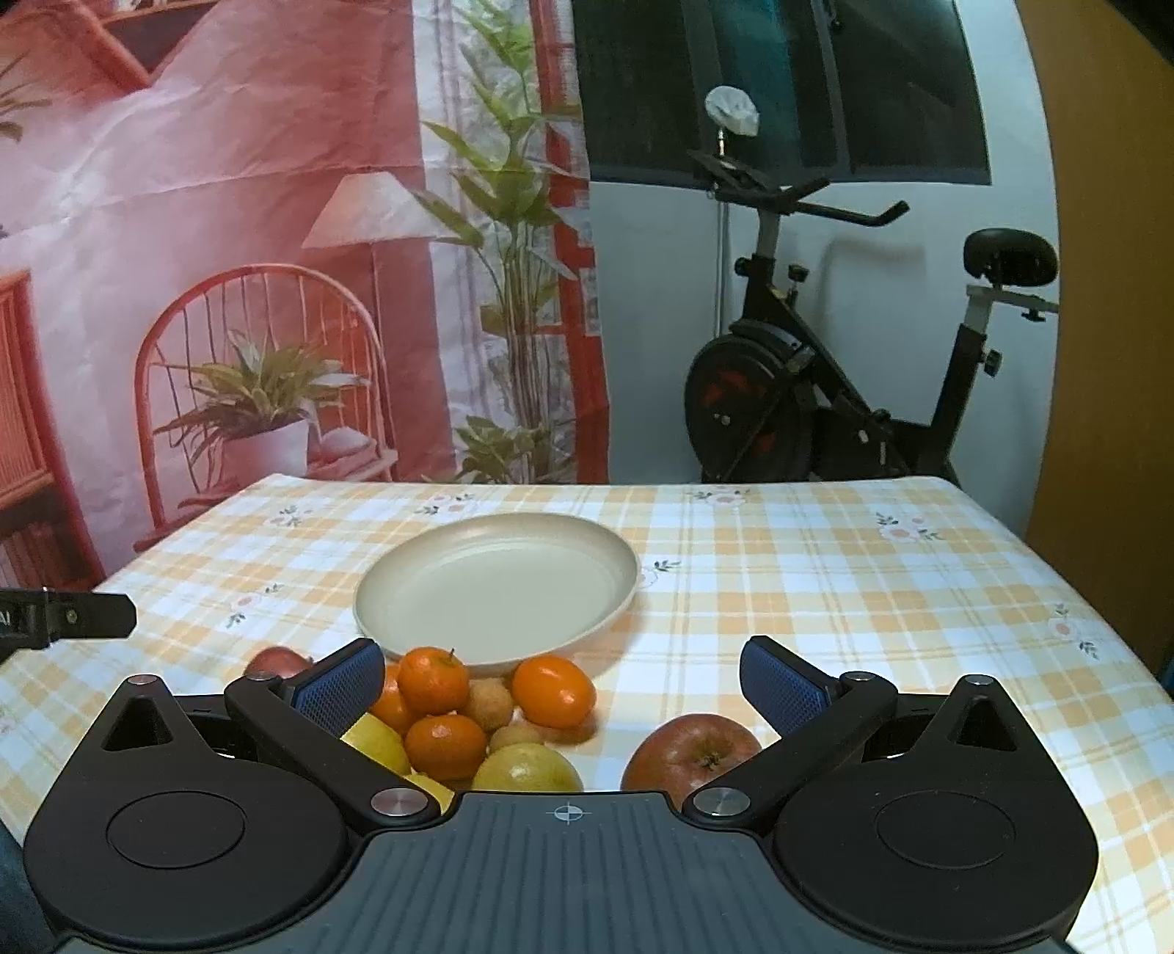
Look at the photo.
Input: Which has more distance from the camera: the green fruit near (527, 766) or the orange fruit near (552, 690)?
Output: The orange fruit.
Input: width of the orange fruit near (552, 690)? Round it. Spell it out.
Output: Four centimetres.
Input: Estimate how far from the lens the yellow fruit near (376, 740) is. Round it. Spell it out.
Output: Twenty-one centimetres.
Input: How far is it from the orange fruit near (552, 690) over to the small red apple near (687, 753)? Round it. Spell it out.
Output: Nine centimetres.
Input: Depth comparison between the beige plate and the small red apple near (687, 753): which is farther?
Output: The beige plate.
